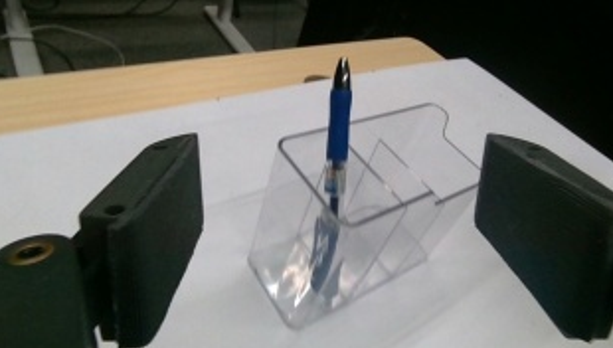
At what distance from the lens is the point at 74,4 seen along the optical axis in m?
1.639

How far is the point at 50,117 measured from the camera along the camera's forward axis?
359 mm

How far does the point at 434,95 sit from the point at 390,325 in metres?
0.311

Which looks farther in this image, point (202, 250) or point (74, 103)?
point (74, 103)

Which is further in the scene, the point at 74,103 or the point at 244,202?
the point at 74,103

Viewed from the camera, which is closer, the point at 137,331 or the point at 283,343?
the point at 137,331

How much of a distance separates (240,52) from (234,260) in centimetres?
148.1

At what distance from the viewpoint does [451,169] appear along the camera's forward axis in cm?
28.2

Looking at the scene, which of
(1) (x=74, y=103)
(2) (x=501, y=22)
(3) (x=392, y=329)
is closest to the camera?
(3) (x=392, y=329)

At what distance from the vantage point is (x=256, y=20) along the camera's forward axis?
1.891m

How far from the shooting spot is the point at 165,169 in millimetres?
85

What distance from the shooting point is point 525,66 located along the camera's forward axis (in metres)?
0.946

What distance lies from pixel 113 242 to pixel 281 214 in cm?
16.5

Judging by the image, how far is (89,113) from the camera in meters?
0.373

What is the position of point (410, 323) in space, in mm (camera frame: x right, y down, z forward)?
(67, 97, 280)

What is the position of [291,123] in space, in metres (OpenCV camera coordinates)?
(-0.014, -0.047, 0.399)

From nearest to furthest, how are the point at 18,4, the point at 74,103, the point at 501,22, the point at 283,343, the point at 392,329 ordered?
the point at 283,343
the point at 392,329
the point at 74,103
the point at 501,22
the point at 18,4

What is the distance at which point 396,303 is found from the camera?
0.944ft

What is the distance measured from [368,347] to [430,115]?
152 mm

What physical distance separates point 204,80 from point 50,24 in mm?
1391

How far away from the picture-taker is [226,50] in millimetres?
1671

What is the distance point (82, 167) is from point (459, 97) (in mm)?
414

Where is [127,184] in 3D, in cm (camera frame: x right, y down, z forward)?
(-3.3, 0.2, 8.0)
